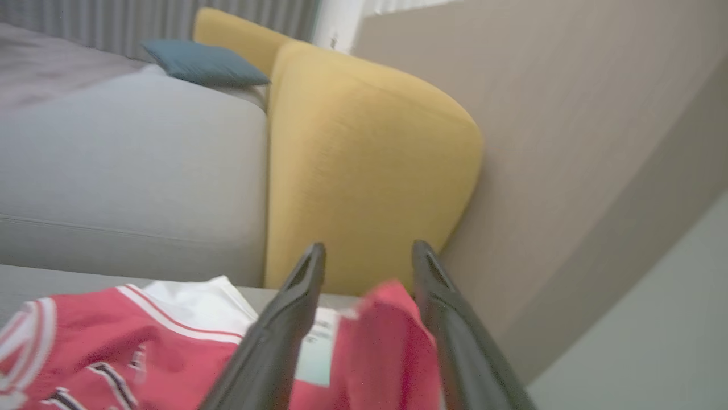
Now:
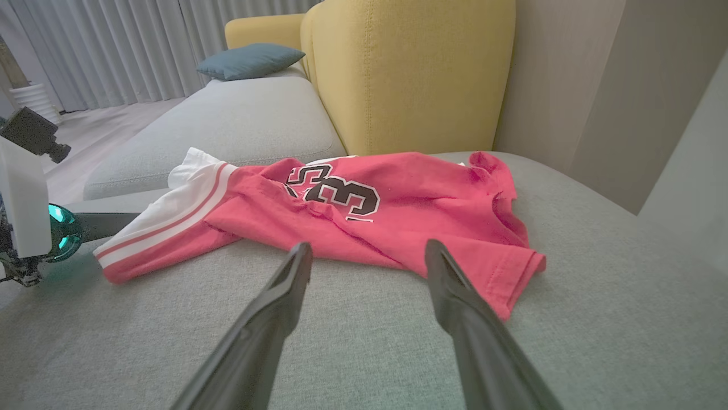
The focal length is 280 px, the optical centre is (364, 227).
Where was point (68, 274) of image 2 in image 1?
out of view
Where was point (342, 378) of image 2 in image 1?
out of view
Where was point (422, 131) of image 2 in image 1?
[353, 264]
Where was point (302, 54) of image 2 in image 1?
[268, 82]
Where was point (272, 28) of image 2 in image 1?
[249, 36]
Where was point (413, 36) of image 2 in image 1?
[373, 179]
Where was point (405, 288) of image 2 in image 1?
out of view
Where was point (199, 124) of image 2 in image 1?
[87, 145]
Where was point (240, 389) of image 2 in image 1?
on the gripper
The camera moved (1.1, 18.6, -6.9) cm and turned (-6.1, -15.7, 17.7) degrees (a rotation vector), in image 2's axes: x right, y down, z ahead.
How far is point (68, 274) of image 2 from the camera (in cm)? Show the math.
Same point in image 1: out of view, so can't triangulate
Depth ≈ 24.0 cm
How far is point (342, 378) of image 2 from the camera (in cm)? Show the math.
Same point in image 1: out of view, so can't triangulate
Depth ≈ 16.8 cm
